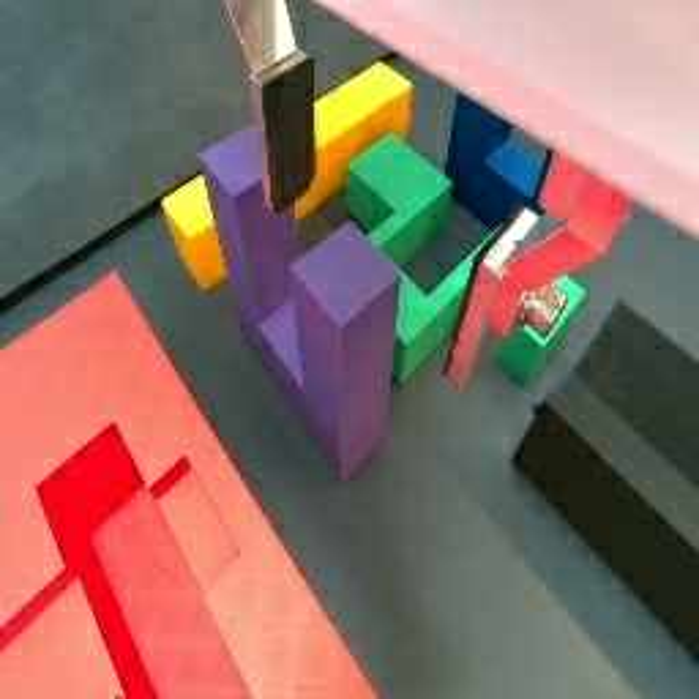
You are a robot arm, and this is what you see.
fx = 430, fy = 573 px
Query: Relative to the camera, is the spot at (x=304, y=217) farther off than the spot at (x=288, y=211)?
Result: yep
Query: For this image, determine the depth of the spot at (x=446, y=137). Use a full sentence.
Result: In this image, the depth of the spot at (x=446, y=137) is roughly 0.366 m.
Query: Is the spot at (x=214, y=170) farther from the camera than the spot at (x=479, y=517), or is it the other way around? Use a full sentence.
Result: Ranking the spot at (x=214, y=170) and the spot at (x=479, y=517) by depth, the farther comes out as the spot at (x=479, y=517).
Query: please estimate depth for the spot at (x=361, y=481)
Use a full sentence.
Result: From the viewpoint of this photo, the spot at (x=361, y=481) is 0.228 m away.
Query: How far does the camera sit from the spot at (x=367, y=391)? Use a full sentence.
Result: From the lens, the spot at (x=367, y=391) is about 0.190 m away.
